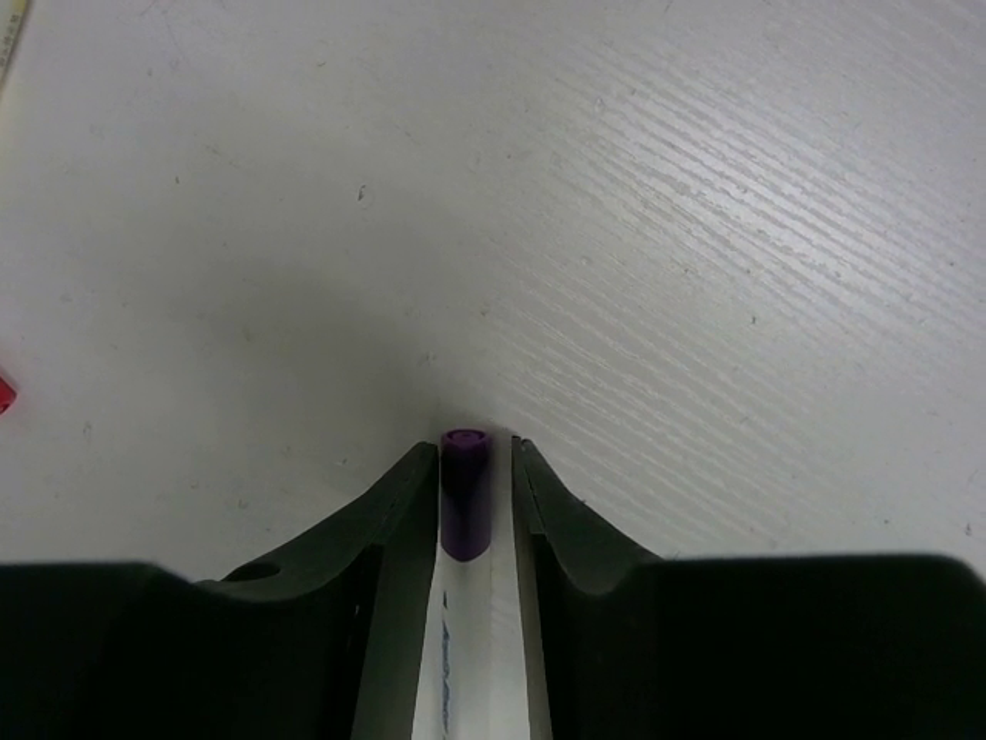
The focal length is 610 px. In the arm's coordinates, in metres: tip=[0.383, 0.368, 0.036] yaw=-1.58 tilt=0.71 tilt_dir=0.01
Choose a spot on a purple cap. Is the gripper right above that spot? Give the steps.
Purple cap: pixel (467, 447)
Spot straight below the gripper: (474, 453)
Gap right in the image ≈ -0.001 m
Gap up in the image ≈ 0.002 m
Image right, in the arm's axes = (cos(yaw), sin(yaw)) = (cos(-1.58), sin(-1.58)) = (-0.009, -1.000)
Image up, in the arm's axes = (-sin(yaw), cos(yaw)) = (1.000, -0.009)
Move = gap right * image right + gap up * image up = -0.001 * (-0.009, -1.000) + 0.002 * (1.000, -0.009) = (0.002, 0.001) m
Goal = tip + move = (0.383, 0.368) + (0.002, 0.001) = (0.385, 0.369) m
Length of the move = sqrt(0.002^2 + 0.001^2) = 0.002 m
Lined up (within 0.02 m)? 0.002 < 0.02, so yes
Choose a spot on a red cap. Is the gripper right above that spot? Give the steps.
Red cap: pixel (8, 393)
Spot straight below the gripper: (474, 453)
Gap right in the image ≈ -0.117 m
Gap up in the image ≈ 0.015 m
Image right, in the arm's axes = (cos(yaw), sin(yaw)) = (cos(-1.58), sin(-1.58)) = (-0.009, -1.000)
Image up, in the arm's axes = (-sin(yaw), cos(yaw)) = (1.000, -0.009)
Move = gap right * image right + gap up * image up = -0.117 * (-0.009, -1.000) + 0.015 * (1.000, -0.009) = (0.016, 0.117) m
Goal = tip + move = (0.383, 0.368) + (0.016, 0.117) = (0.399, 0.485) m
Length of the move = sqrt(0.016^2 + 0.117^2) = 0.118 m
Lined up (within 0.02 m)? 0.118 >= 0.02, so no
